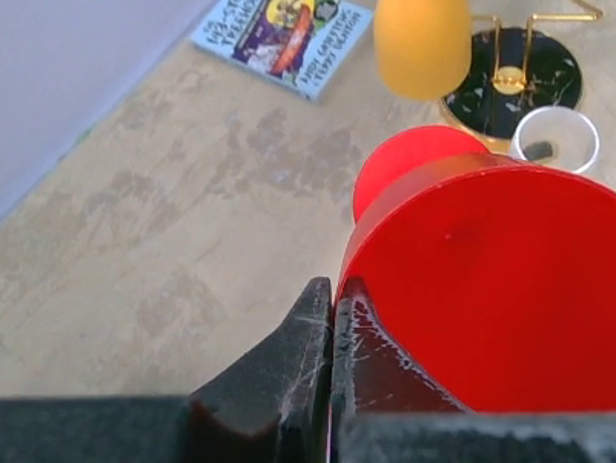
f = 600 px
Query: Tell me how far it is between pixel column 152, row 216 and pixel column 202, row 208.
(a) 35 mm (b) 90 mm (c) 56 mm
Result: c
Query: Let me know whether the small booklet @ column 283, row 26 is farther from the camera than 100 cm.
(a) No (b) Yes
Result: a
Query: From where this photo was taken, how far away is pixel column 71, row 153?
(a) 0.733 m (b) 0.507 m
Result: a
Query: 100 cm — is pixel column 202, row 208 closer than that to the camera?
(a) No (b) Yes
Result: b
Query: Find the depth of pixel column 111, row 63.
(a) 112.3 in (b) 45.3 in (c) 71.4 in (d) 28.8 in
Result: d
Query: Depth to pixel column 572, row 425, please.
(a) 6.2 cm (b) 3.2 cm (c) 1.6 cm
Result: b
